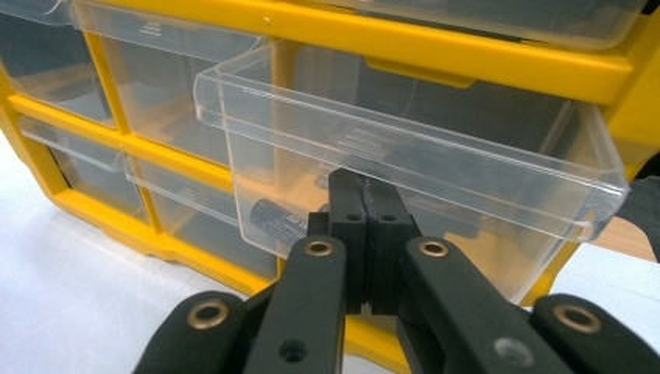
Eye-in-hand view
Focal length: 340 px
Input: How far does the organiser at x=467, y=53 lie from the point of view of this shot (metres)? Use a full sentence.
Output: From the viewpoint of this photo, the organiser at x=467, y=53 is 0.110 metres away.
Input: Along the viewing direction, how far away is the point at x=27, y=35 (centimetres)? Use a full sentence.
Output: From the lens, the point at x=27, y=35 is about 21.5 centimetres away.
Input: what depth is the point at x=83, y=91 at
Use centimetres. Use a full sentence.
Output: From the lens, the point at x=83, y=91 is about 21.9 centimetres away.
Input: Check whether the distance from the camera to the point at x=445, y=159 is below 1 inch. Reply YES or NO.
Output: NO
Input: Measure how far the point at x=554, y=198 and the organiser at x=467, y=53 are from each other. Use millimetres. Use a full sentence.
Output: The point at x=554, y=198 and the organiser at x=467, y=53 are 60 millimetres apart.
